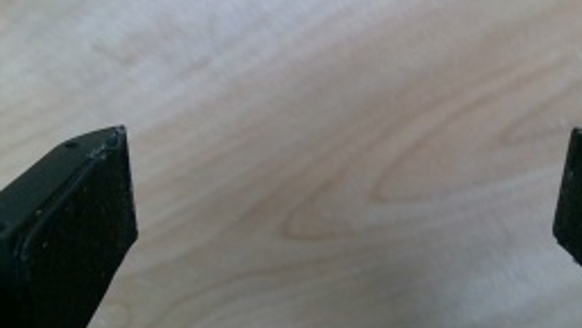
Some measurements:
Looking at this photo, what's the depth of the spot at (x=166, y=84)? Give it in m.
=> Roughly 0.141 m from the viewpoint.
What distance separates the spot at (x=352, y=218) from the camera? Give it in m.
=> The camera is 0.142 m from the spot at (x=352, y=218).
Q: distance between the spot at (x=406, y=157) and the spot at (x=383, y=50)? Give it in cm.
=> The distance is about 3.0 cm.
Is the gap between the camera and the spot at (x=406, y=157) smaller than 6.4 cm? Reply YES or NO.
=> NO.
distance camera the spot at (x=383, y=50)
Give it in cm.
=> It's about 13.4 cm away.
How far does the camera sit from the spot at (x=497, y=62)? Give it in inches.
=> 5.2 in from the camera.
